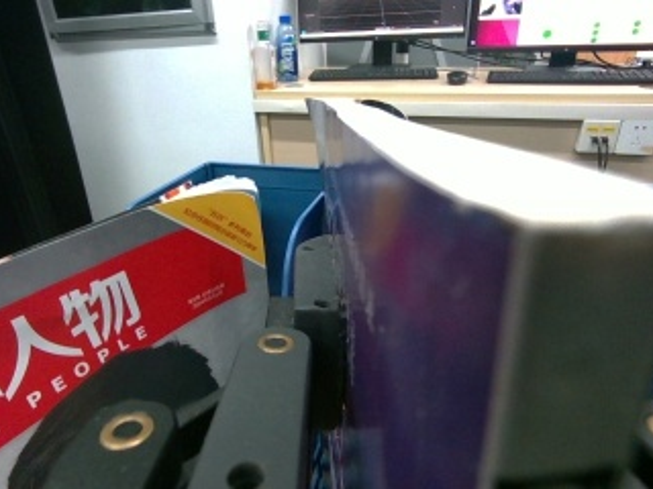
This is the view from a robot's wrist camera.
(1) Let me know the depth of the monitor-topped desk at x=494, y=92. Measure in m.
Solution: 1.268m
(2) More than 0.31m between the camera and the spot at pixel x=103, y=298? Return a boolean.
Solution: false
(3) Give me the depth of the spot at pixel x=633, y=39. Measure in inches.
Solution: 53.3in
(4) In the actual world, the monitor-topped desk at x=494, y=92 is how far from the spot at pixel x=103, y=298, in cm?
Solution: 130.5cm
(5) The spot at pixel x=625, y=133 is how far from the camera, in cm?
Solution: 114.3cm
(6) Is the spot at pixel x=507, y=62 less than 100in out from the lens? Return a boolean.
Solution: true
